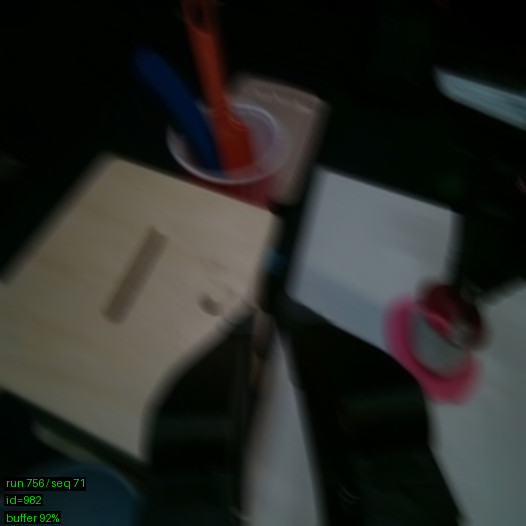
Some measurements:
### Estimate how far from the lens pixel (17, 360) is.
16.8 cm

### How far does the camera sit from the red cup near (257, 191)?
26.5 cm

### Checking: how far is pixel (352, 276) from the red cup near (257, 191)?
13.9 cm

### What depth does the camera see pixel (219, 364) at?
9.1 cm

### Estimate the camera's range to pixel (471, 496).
24.4 cm

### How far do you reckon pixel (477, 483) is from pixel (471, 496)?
1.0 cm

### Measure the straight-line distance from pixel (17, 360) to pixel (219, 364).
14.2 cm

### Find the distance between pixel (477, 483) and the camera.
24.8 cm

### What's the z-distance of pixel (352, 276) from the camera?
34.6 cm

